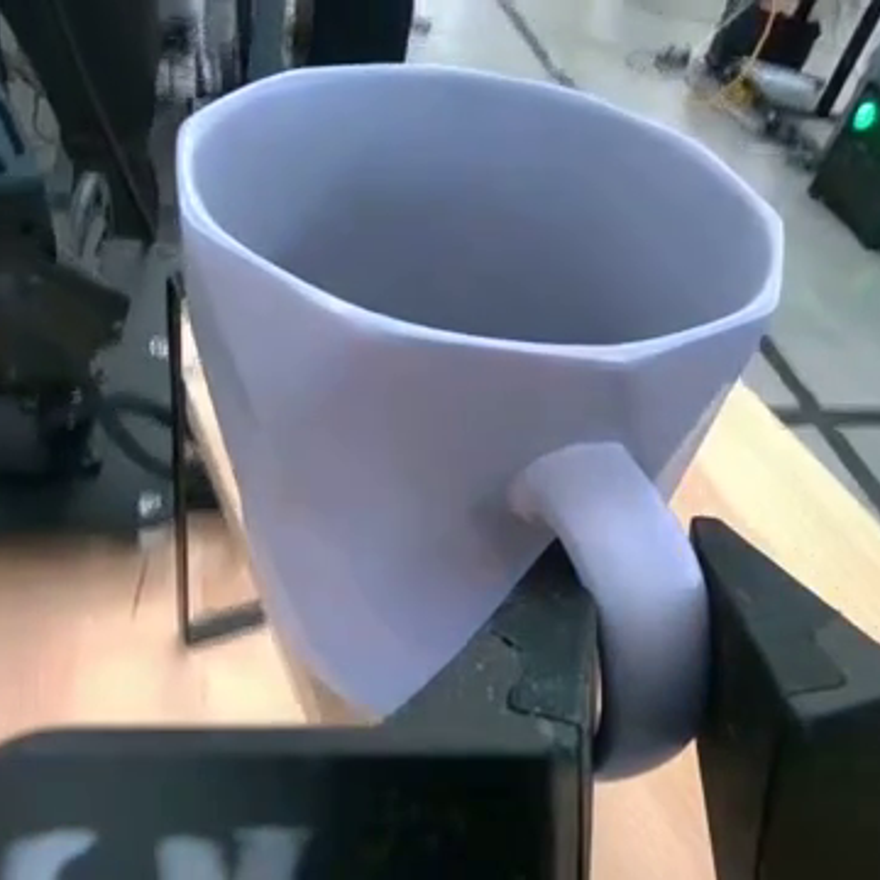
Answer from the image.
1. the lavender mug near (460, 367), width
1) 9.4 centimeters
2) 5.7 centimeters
1
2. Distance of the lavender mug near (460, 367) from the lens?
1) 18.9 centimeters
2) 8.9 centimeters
2
